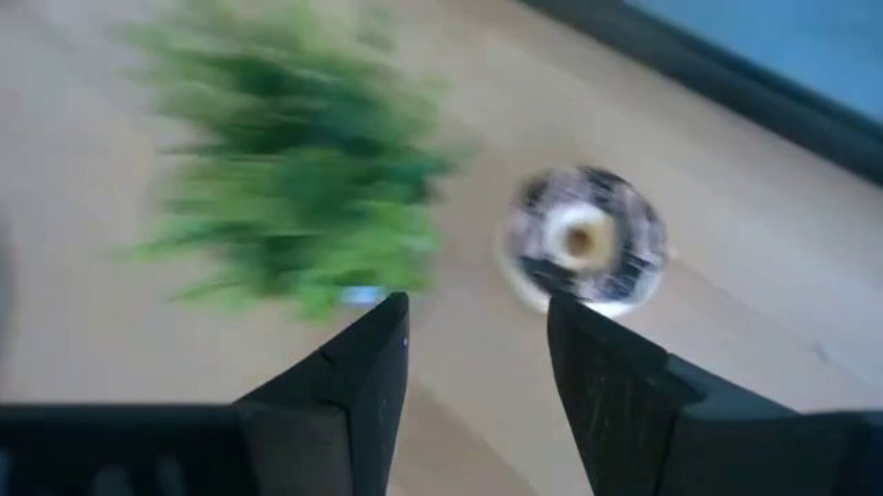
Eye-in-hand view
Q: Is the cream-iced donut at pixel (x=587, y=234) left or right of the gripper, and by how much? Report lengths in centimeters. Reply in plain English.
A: The side-to-side move that centers the gripper on the cream-iced donut at pixel (x=587, y=234) is 6.5 centimetres right.
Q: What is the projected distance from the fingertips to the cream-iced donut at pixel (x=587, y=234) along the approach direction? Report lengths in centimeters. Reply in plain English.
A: The remaining forward travel before the fingers are even with the cream-iced donut at pixel (x=587, y=234) is 12.5 centimetres.
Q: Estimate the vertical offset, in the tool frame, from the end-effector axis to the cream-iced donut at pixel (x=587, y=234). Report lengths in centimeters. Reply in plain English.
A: The TCP, moving up or down in gripper coordinates to center on the cream-iced donut at pixel (x=587, y=234), needs to go 2.0 centimetres down.
